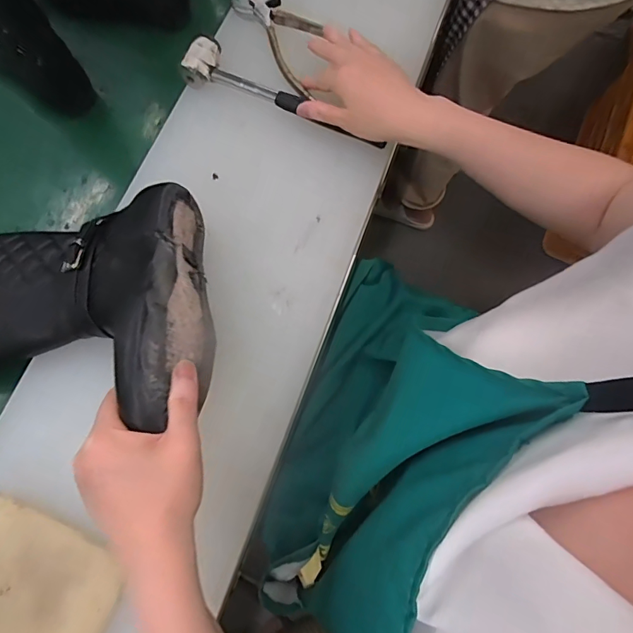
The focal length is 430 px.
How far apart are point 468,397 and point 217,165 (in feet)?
1.172

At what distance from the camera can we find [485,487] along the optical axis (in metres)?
0.202

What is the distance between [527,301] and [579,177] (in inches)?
7.00

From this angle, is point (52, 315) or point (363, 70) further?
point (363, 70)

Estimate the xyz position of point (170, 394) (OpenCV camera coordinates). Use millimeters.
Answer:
(-96, 51, 286)

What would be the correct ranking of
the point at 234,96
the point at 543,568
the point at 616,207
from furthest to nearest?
the point at 234,96 → the point at 616,207 → the point at 543,568

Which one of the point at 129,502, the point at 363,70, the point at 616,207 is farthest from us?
the point at 363,70

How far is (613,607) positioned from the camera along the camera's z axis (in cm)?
14.1

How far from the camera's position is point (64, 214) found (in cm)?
50.0

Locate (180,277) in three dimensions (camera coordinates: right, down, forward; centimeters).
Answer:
(-10.4, -3.0, 33.4)

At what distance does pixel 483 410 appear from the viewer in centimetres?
24.1

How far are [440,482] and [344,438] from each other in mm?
230

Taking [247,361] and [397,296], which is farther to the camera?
[397,296]

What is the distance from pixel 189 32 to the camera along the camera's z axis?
0.566 meters

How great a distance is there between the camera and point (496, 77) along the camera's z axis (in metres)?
0.824

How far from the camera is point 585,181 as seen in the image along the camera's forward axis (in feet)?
1.291

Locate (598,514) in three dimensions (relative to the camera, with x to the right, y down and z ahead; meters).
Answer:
(0.109, 0.077, 0.168)

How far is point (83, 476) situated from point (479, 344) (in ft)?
0.887

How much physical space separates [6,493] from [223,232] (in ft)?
0.974

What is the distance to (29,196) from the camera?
0.503 meters

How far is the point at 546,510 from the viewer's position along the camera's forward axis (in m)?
0.180

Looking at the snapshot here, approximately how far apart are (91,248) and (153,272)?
4.46 inches

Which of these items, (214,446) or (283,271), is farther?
(283,271)
